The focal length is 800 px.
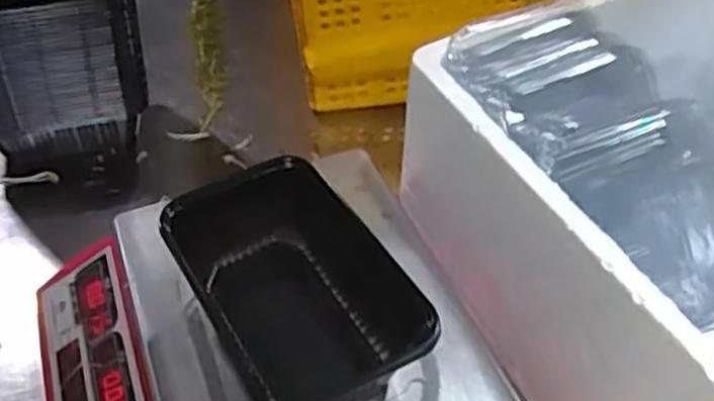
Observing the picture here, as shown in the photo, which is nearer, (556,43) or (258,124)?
(556,43)

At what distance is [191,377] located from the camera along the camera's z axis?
1.768 ft

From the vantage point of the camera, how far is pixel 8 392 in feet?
2.097

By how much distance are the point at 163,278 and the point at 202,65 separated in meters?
0.394

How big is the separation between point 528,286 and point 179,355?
0.246 metres

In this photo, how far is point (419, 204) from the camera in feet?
2.362

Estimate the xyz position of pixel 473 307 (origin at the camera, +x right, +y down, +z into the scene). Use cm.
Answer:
(8.8, 8.4, 67.2)

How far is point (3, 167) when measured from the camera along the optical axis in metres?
0.797

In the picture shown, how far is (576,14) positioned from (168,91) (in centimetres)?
46.9

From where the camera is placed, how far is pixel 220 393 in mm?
528

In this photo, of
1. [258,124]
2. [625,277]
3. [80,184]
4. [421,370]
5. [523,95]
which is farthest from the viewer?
[258,124]

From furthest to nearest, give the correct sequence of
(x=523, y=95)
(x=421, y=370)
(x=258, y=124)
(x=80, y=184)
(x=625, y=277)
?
(x=258, y=124)
(x=80, y=184)
(x=523, y=95)
(x=421, y=370)
(x=625, y=277)

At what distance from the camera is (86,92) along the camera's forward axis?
2.410 feet

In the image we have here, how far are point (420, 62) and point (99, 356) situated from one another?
0.332 meters

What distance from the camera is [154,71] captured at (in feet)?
3.026

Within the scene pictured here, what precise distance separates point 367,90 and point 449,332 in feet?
1.157

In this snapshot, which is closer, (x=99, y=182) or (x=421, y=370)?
(x=421, y=370)

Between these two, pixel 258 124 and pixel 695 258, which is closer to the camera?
pixel 695 258

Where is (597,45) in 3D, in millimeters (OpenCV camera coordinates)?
(173, -116, 626)

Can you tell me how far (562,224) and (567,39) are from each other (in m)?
0.174

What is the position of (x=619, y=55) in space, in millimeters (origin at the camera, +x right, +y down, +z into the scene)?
(187, -108, 623)

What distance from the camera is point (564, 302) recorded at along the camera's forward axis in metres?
0.548

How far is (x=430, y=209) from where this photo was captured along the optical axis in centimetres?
70.4
